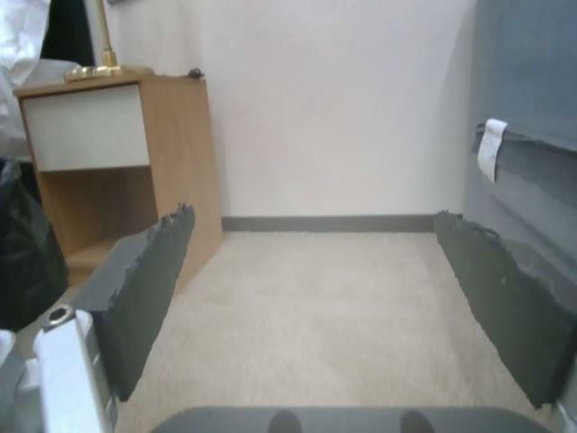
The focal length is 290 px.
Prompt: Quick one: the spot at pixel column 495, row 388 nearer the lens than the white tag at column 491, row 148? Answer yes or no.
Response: yes

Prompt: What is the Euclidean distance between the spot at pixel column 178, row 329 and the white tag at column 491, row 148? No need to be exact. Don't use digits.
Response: thirty inches

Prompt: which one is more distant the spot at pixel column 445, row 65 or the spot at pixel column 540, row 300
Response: the spot at pixel column 445, row 65

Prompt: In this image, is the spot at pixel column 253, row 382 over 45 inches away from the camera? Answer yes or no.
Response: no

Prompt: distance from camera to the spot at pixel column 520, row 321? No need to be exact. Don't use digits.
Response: three inches

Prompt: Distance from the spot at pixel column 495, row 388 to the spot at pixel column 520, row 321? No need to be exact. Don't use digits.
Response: twenty-one inches

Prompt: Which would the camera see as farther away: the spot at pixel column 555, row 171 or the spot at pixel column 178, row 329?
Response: the spot at pixel column 178, row 329

